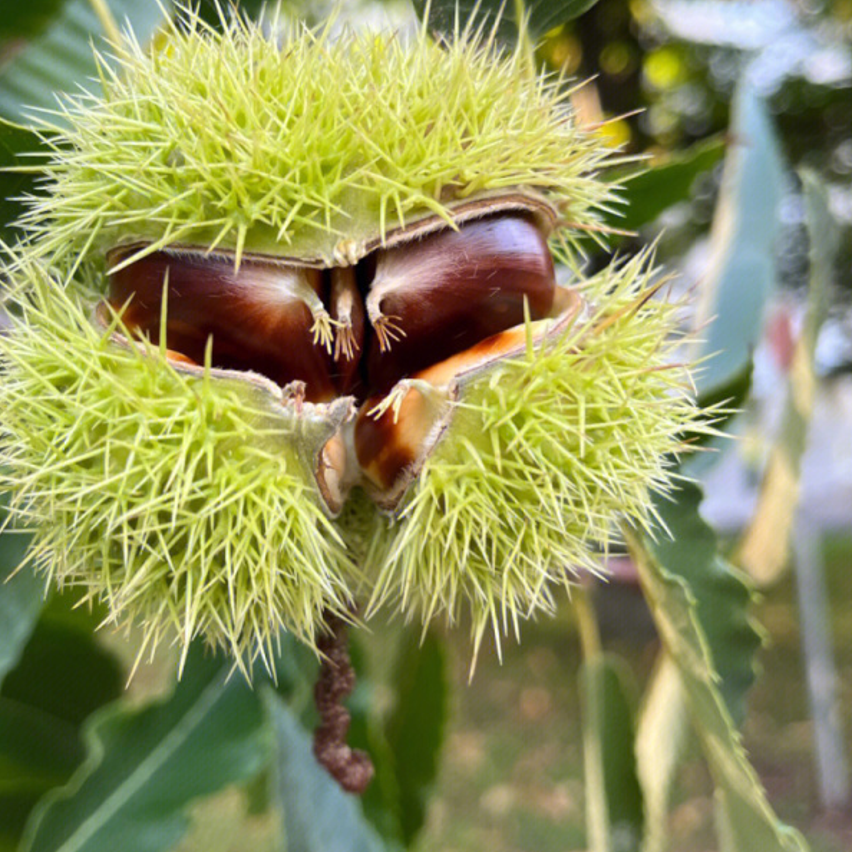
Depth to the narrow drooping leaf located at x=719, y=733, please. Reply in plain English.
The distance between the camera and the narrow drooping leaf located at x=719, y=733 comes out to 8.6 inches.
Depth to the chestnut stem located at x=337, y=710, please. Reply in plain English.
The distance between the camera and the chestnut stem located at x=337, y=710 comes out to 8.6 inches.
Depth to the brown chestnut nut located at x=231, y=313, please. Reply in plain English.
The distance between the camera and the brown chestnut nut located at x=231, y=313 comes out to 7.7 inches.
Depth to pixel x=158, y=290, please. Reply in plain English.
The distance between the camera and pixel x=158, y=290 comes out to 7.8 inches.
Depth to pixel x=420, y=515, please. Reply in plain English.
The distance between the camera and pixel x=420, y=515 comes out to 7.6 inches.
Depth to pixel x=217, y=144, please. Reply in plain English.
The distance between the camera and pixel x=217, y=144 comes out to 7.6 inches.
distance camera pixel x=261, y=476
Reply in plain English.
The distance between the camera and pixel x=261, y=476 comes out to 7.6 inches.
